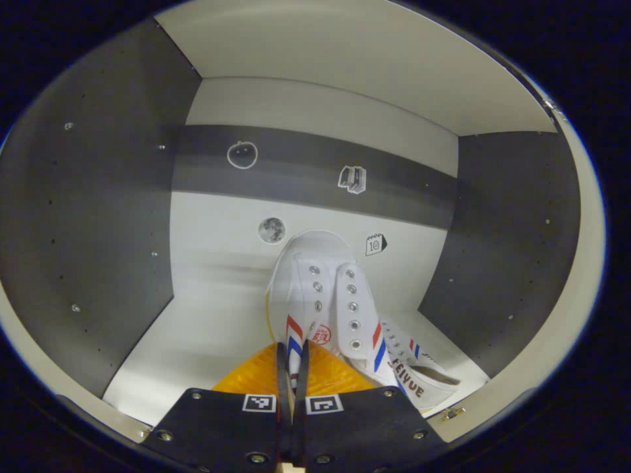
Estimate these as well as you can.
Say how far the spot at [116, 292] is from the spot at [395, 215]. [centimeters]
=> Somewhere around 42.2 cm.
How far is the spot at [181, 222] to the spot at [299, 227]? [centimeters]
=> It comes to 19.0 cm.
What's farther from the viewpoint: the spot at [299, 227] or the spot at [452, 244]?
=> The spot at [452, 244] is deeper.
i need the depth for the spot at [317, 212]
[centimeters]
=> Close to 32.1 cm.
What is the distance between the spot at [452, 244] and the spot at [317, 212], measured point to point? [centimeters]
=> Just about 29.5 cm.
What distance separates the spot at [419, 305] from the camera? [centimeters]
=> Approximately 44.2 cm.
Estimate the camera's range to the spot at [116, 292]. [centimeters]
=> Somewhere near 13.8 cm.
